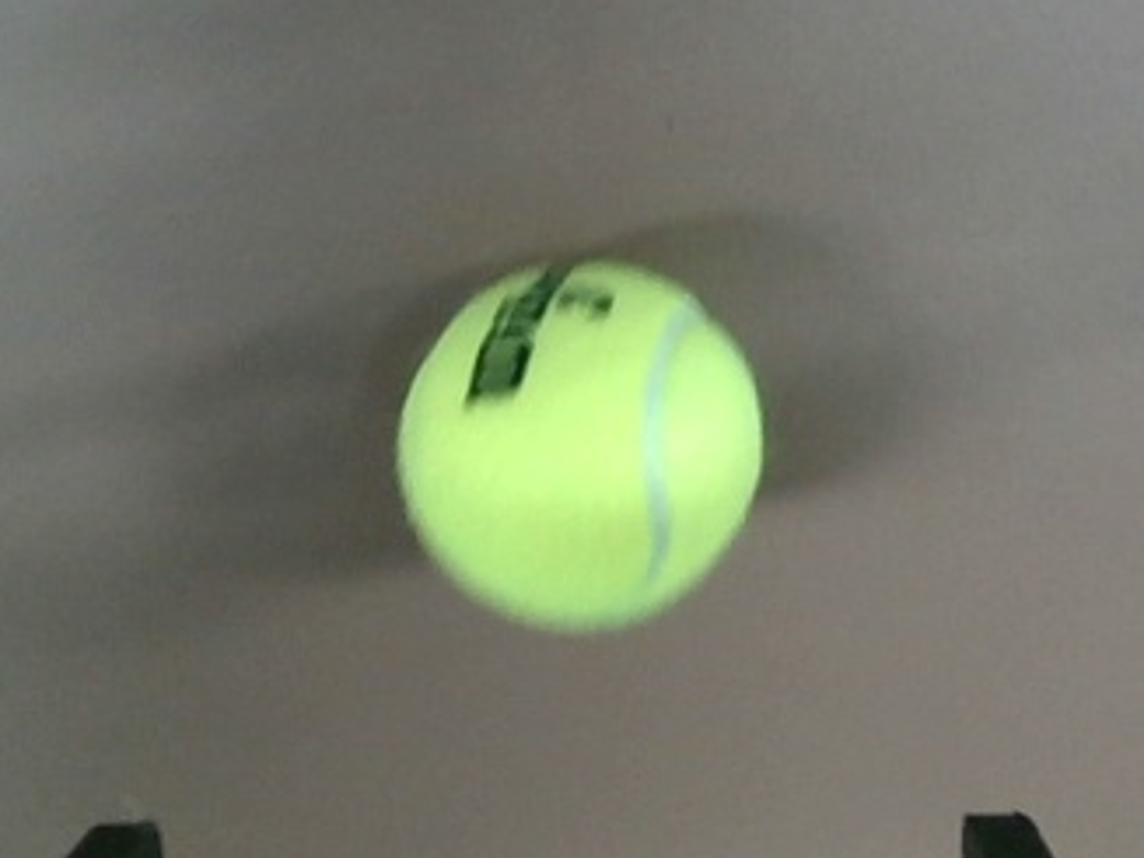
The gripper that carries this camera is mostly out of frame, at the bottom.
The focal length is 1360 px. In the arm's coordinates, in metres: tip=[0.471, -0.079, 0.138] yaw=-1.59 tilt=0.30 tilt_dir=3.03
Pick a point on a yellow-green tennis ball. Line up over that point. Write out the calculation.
Yellow-green tennis ball: at (582, 429)
Going straight down, the gripper lands at: (603, 496)
Error right in the image ≈ -0.004 m
Error up in the image ≈ 0.011 m
Image right, in the arm's axes = (cos(yaw), sin(yaw)) = (cos(-1.59), sin(-1.59)) = (-0.019, -1.000)
Image up, in the arm's axes = (-sin(yaw), cos(yaw)) = (1.000, -0.019)
Move = error right × image right + error up × image up = -0.004 × (-0.019, -1.000) + 0.011 × (1.000, -0.019) = (0.011, 0.004) m
New position = tip + move = (0.471, -0.079) + (0.011, 0.004) = (0.482, -0.075) m
Distance to move = √(0.011² + 0.004²) = 0.012 m
Lined up already (within 0.02 m)? 0.012 < 0.02, so yes
